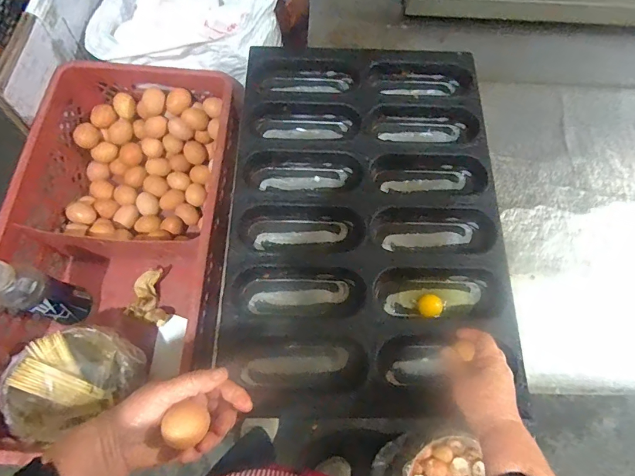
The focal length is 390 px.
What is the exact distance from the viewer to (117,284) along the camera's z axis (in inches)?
29.82

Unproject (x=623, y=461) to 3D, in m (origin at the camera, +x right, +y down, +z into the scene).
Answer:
(0.949, 0.693, 1.175)

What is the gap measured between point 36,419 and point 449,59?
897 mm

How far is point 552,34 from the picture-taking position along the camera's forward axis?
0.87 metres

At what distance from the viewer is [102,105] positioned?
31.84 inches

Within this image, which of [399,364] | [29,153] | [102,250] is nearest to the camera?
[399,364]

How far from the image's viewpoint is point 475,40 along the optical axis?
834 millimetres

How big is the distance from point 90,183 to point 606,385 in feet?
3.21

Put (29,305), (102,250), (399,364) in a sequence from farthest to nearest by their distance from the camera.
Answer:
(102,250)
(29,305)
(399,364)

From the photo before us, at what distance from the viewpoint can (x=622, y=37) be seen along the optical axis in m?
0.86

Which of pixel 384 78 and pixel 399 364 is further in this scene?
pixel 384 78

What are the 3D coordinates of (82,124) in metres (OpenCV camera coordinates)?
(-0.467, -0.227, 0.797)

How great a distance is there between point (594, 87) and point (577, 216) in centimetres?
28.3

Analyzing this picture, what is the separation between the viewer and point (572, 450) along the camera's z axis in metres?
1.20

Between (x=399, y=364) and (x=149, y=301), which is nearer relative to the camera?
(x=399, y=364)

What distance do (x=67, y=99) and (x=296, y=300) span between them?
0.60 metres

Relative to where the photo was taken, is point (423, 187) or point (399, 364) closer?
point (399, 364)

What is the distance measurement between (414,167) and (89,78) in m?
0.64

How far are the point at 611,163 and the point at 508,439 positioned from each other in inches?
22.09

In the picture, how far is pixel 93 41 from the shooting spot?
79.0 cm

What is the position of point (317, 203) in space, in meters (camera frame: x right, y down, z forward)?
(0.001, -0.053, 0.601)

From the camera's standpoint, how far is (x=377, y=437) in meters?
1.11

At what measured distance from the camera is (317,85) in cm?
71.1
